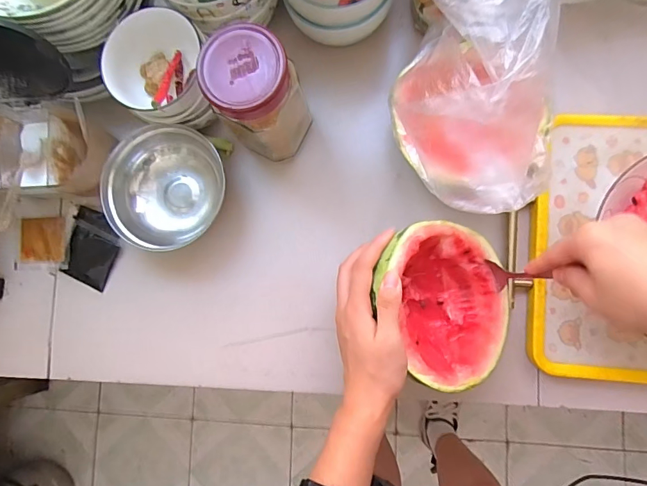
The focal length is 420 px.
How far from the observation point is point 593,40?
50.9 cm

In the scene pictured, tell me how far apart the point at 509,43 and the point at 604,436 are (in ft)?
3.875

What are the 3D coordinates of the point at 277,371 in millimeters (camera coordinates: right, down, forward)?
(-56, 156, 511)

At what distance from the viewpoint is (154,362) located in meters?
0.534

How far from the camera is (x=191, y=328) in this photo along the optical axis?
53.1 centimetres

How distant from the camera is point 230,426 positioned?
3.994 feet

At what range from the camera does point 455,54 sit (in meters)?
0.360

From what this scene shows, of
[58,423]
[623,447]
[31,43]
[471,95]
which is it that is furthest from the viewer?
[58,423]

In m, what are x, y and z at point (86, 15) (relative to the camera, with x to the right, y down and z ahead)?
(-0.234, -0.224, 0.416)

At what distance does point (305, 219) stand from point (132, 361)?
286 mm

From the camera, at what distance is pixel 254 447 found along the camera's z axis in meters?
1.266

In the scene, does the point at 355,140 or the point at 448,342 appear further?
the point at 355,140

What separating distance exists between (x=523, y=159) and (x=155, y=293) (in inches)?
17.60

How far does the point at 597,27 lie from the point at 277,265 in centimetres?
48.3

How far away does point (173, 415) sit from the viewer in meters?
1.212

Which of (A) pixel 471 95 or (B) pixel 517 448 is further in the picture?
(B) pixel 517 448

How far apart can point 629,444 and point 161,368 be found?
1184 mm

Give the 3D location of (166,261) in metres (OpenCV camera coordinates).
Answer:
(-0.196, 0.023, 0.526)

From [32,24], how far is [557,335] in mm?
618

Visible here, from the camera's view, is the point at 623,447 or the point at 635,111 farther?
the point at 623,447

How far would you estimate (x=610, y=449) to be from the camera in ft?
3.550

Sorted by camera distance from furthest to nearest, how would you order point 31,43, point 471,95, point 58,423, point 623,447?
point 58,423, point 623,447, point 31,43, point 471,95

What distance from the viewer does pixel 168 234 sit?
0.475 meters
